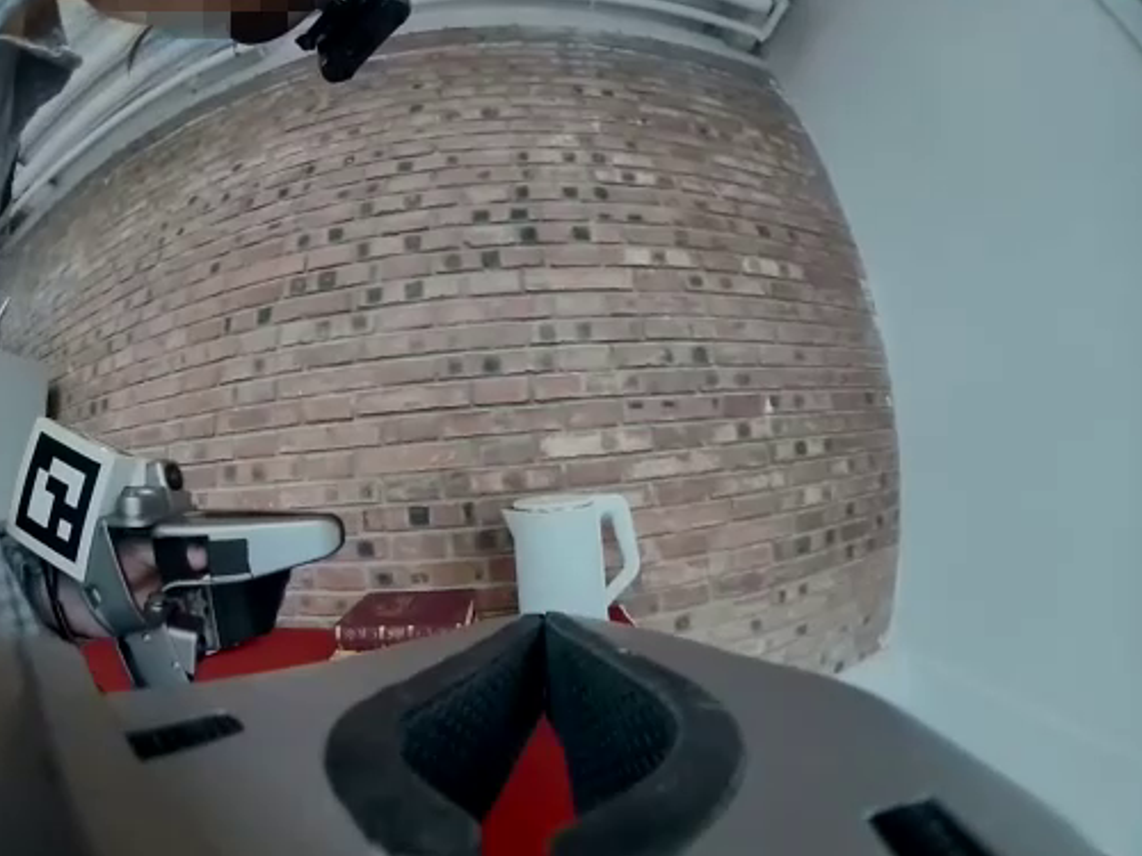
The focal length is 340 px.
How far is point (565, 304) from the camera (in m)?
0.687
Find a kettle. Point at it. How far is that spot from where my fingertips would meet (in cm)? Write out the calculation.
Where the fingertips would meet: pixel (523, 611), depth: about 10.7 cm
Kettle: pixel (553, 528), depth: about 50.9 cm
Forward = object depth - fingertip depth = 50.9 - 10.7 = 40.2 cm
Right of the fingertips: about 2.0 cm
Down from the fingertips: about 6.6 cm
Total distance = sqrt(forward^2 + right^2 + down^2) = sqrt(40.2^2 + 2.0^2 + 6.6^2) = 40.8 cm
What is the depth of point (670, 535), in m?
0.693
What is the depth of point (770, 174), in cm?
75.5
